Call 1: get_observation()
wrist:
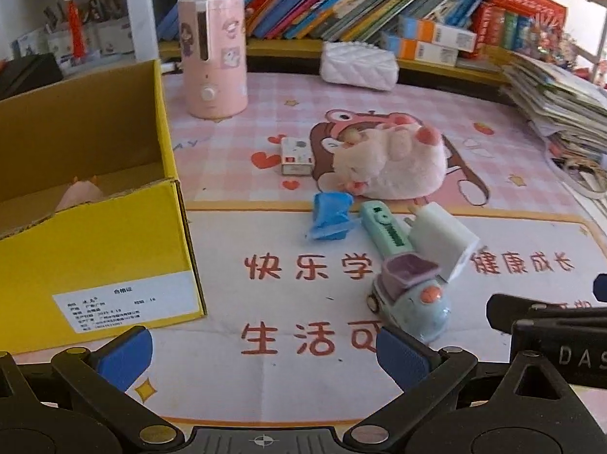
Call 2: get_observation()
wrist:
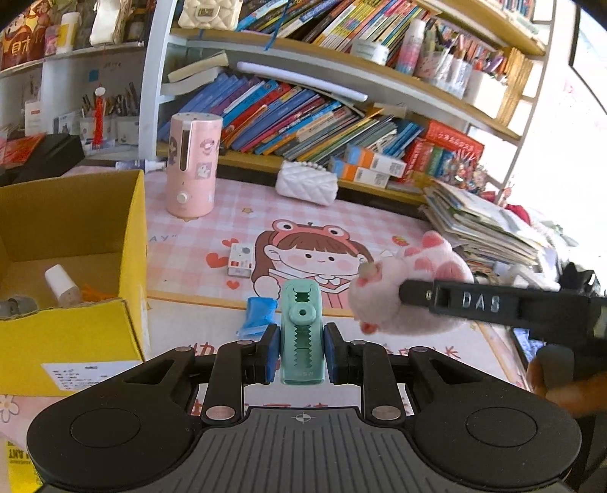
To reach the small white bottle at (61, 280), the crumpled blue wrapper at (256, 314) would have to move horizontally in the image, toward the left.
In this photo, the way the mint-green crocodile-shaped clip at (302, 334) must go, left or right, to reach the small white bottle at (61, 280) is left.
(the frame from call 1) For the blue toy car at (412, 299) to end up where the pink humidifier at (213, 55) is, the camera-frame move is 0.153 m to the left, 0.259 m up and 0.176 m forward.
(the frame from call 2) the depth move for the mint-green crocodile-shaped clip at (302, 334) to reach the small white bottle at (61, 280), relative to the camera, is farther
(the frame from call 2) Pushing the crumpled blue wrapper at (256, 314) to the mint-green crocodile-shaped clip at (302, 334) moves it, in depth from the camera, closer
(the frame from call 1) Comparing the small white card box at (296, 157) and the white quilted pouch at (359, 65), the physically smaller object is the small white card box.
